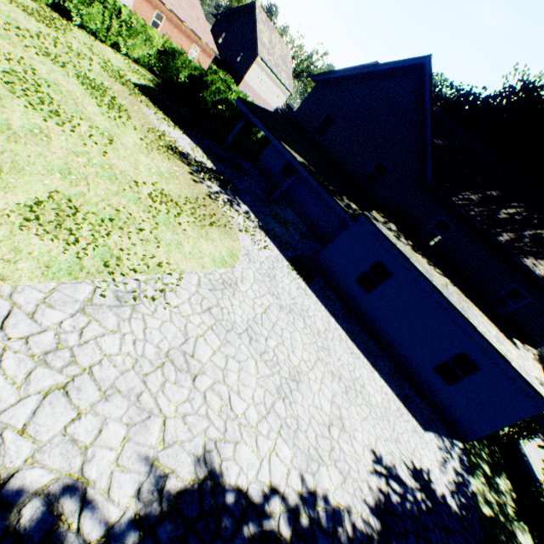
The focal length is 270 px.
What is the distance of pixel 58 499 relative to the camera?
2819mm

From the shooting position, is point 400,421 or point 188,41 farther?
point 188,41

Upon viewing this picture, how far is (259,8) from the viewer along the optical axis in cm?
3737

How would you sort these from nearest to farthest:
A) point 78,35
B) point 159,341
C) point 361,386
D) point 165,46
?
point 159,341
point 361,386
point 78,35
point 165,46

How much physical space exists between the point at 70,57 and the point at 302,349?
1418 centimetres

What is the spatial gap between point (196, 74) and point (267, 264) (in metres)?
18.3

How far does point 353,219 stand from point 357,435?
921 cm

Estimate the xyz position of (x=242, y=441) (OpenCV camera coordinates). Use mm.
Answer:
(-495, 2883, 4664)

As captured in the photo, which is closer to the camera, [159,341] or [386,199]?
[159,341]

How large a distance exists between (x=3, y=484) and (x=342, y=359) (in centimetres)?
820

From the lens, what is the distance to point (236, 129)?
54.7ft

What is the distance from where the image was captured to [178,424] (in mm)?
4131

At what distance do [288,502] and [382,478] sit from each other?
10.6ft

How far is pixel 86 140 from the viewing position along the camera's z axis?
767cm

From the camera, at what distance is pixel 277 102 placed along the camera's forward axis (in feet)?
151

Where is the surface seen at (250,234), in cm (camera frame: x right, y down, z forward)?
(-87, -153, 1111)

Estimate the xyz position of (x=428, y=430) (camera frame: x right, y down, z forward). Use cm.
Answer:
(563, 572, 986)

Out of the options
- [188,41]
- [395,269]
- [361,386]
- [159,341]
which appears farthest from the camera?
[188,41]

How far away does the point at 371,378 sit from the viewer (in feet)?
31.5

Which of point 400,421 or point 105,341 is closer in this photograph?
point 105,341

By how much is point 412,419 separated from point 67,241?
1140cm

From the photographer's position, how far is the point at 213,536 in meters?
3.49

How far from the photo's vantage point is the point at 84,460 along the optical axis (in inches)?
124
